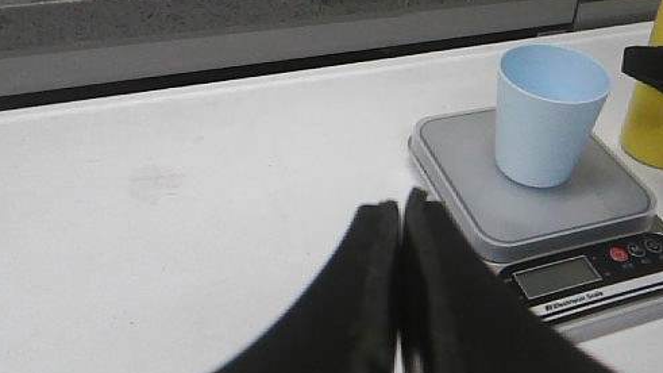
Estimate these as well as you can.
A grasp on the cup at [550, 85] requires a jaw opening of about 0.065 m.
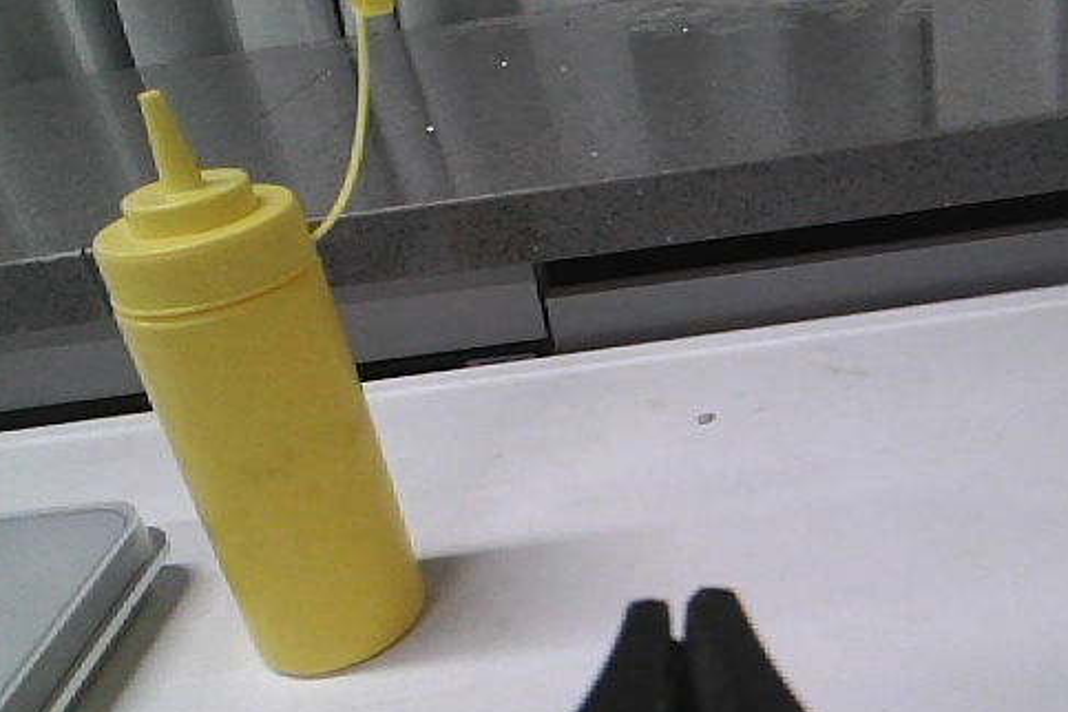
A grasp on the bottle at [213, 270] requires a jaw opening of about 0.059 m.
